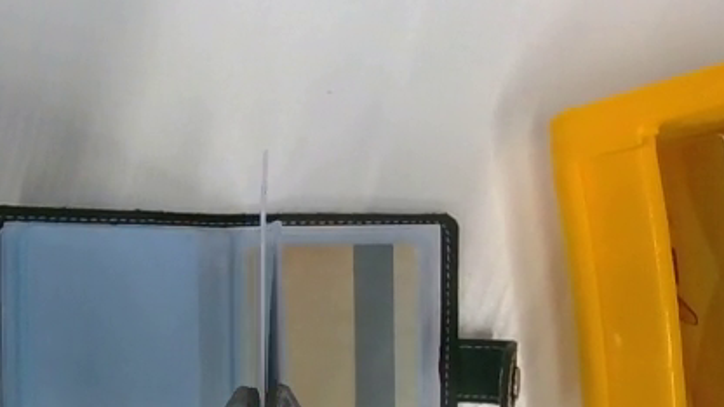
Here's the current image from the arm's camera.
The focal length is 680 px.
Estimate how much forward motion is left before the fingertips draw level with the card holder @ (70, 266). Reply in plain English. For the fingertips to be even with the card holder @ (70, 266), the arm must advance 5.5 centimetres.
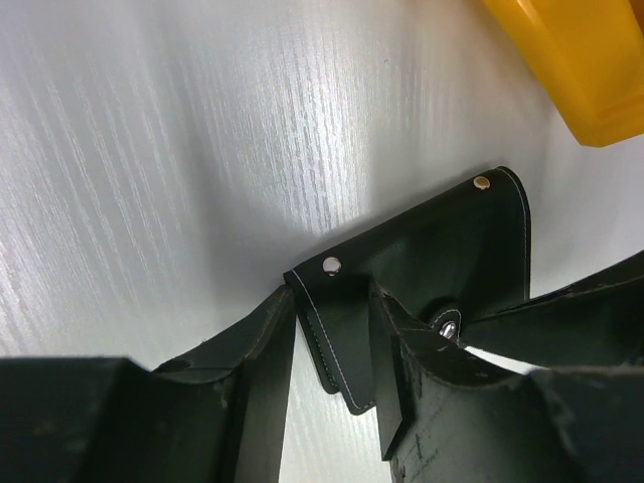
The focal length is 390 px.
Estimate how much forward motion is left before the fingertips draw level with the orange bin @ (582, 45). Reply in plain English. For the fingertips to be even with the orange bin @ (582, 45), the arm must advance 4.4 centimetres.
